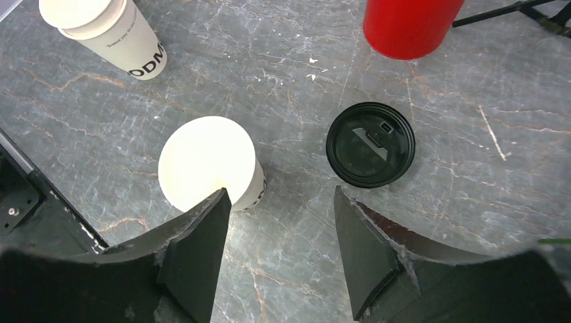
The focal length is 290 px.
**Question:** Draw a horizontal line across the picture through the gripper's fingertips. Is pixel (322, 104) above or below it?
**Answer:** Pixel (322, 104) appears above the gripper's fingertips in the picture.

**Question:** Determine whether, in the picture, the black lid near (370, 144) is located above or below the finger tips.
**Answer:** The black lid near (370, 144) appears above the finger tips in the picture.

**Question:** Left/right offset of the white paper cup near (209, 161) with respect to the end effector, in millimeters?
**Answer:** From here, 67 millimeters to the left.

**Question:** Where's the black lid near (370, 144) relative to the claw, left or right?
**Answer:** Right, I think.

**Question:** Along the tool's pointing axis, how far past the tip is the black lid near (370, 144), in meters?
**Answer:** About 0.137 meters.

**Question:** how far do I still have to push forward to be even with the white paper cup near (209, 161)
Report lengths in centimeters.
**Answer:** The white paper cup near (209, 161): 8.6 centimeters.

